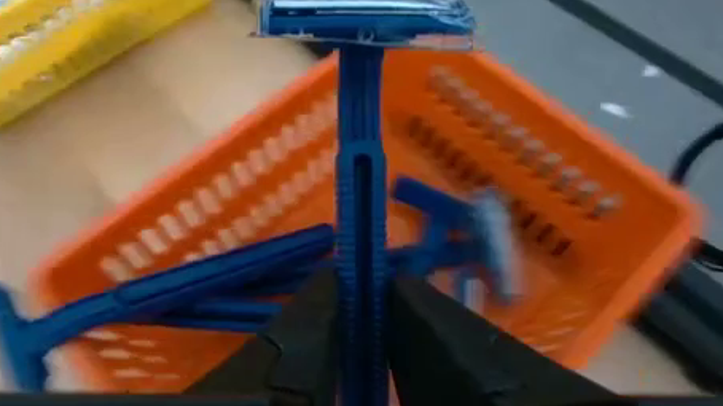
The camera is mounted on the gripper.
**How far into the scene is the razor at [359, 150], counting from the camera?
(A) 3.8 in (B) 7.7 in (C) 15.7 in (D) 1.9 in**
A

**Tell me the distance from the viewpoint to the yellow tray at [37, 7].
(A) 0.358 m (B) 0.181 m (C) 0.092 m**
B

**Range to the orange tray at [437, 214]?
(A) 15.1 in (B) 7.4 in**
B

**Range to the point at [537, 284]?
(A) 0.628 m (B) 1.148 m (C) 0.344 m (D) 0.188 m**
D

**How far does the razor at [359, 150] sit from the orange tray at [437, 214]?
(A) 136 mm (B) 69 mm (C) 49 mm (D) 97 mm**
D

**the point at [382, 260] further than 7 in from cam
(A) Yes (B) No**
B

